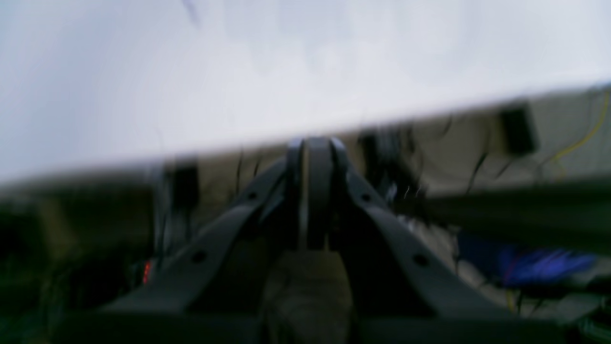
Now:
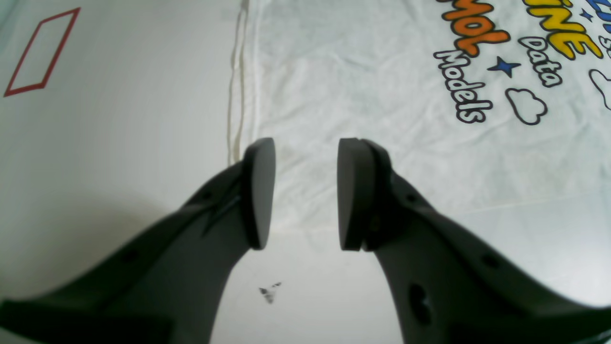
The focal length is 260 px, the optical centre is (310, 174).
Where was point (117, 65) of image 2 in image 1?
out of view
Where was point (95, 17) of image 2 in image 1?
out of view
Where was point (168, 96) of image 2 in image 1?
out of view
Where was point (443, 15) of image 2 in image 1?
out of view
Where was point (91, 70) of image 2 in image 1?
out of view
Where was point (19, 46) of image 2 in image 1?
out of view
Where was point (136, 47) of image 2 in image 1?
out of view
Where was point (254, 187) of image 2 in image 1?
on the gripper
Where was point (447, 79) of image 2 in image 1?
out of view
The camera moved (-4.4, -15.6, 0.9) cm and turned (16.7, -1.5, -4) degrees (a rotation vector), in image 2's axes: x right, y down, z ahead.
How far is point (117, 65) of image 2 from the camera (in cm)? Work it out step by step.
Match in image 1: out of view, so can't triangulate
Estimated depth ~ 34.2 cm
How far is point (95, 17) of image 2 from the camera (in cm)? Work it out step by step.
Match in image 1: out of view, so can't triangulate
Estimated depth ~ 39.4 cm
